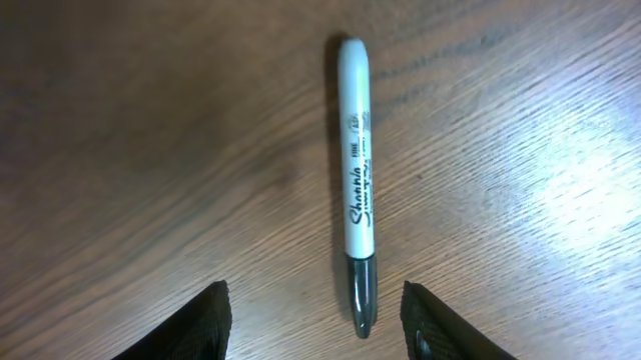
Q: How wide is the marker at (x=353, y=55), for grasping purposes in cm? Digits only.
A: 1.2
